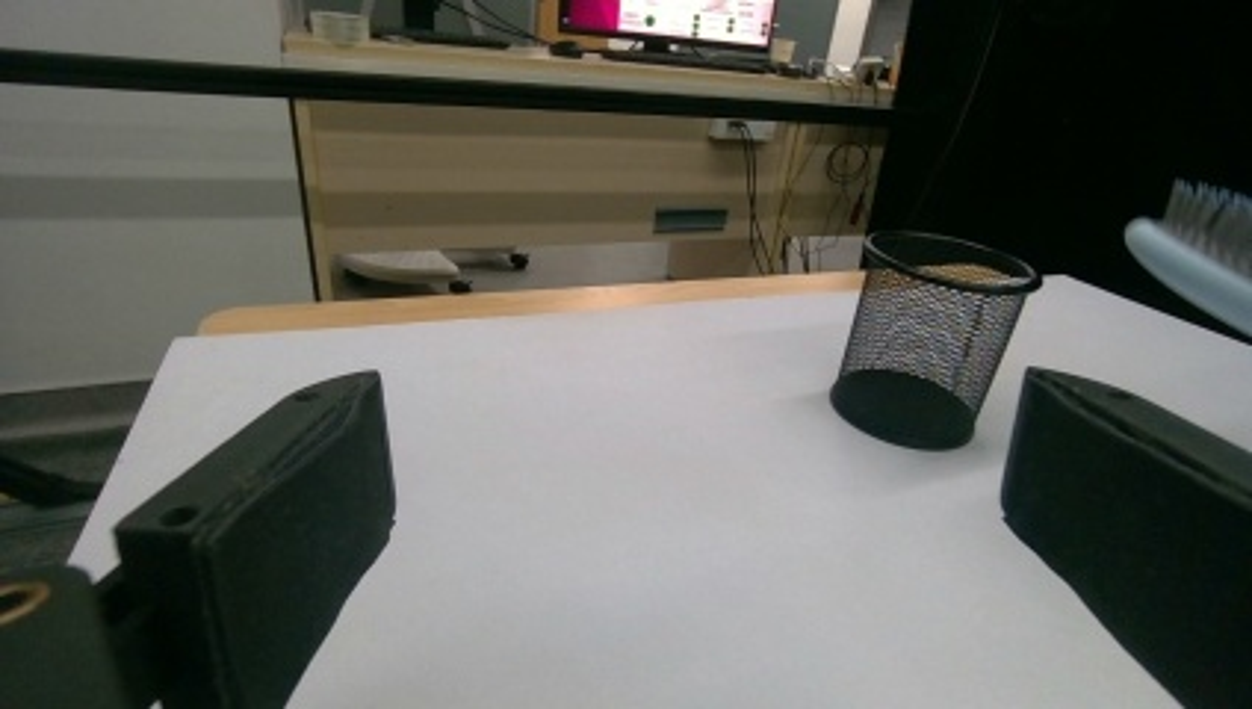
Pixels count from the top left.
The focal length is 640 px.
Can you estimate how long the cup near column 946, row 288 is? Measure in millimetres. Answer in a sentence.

From one end to the other, the cup near column 946, row 288 is roughly 124 millimeters.

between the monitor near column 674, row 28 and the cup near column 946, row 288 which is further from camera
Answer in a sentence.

Of the monitor near column 674, row 28 and the cup near column 946, row 288, the more remote from the camera is the monitor.

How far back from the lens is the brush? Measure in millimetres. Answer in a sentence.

The camera sees the brush at a depth of 286 millimeters.

